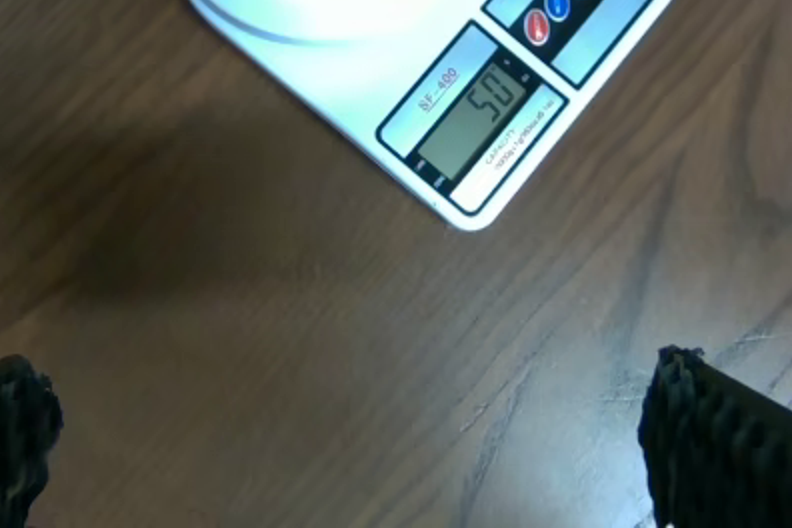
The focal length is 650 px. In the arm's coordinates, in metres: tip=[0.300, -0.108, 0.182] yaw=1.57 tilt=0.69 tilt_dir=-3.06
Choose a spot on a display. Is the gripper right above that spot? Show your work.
Display: pixel (489, 105)
Spot straight below the gripper: (376, 347)
Gap right in the image ≈ 0.048 m
Gap up in the image ≈ 0.101 m
Image right, in the arm's axes = (cos(yaw), sin(yaw)) = (cos(1.57), sin(1.57)) = (0.001, 1.000)
Image up, in the arm's axes = (-sin(yaw), cos(yaw)) = (-1.000, 0.001)
Move = gap right * image right + gap up * image up = 0.048 * (0.001, 1.000) + 0.101 * (-1.000, 0.001) = (-0.101, 0.048) m
Target = tip + move = (0.300, -0.108) + (-0.101, 0.048) = (0.199, -0.060) m
Distance to move = sqrt((-0.101)^2 + 0.048^2) = 0.112 m
Lined up (within 0.02 m)? 0.112 >= 0.02, so no
